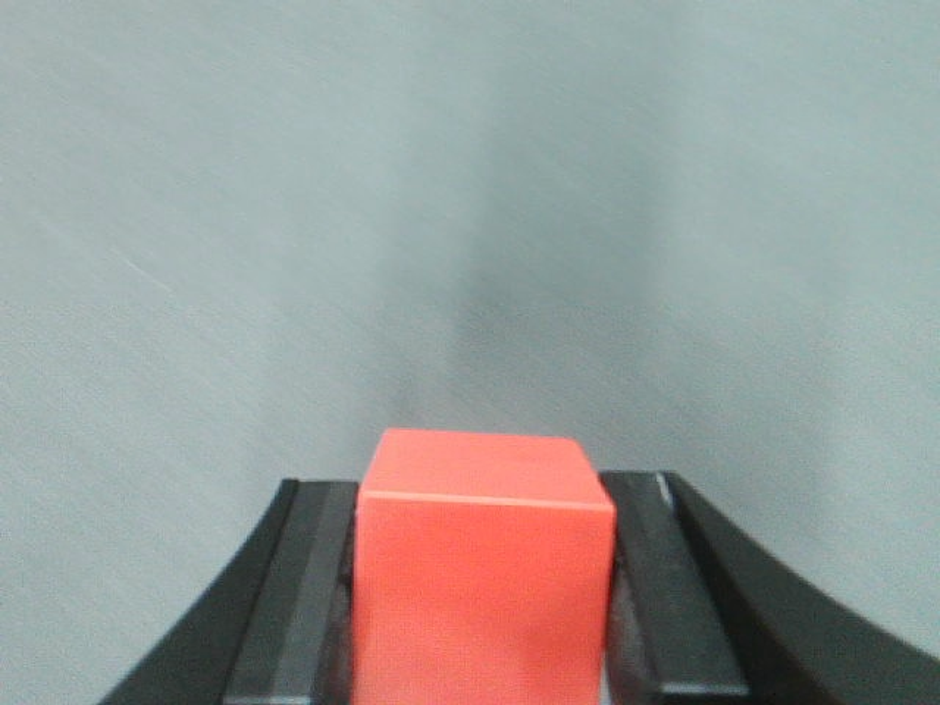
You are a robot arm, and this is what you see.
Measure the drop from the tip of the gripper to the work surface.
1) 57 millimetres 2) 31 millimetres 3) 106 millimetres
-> 3) 106 millimetres
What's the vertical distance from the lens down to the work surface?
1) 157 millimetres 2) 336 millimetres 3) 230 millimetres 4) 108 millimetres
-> 3) 230 millimetres
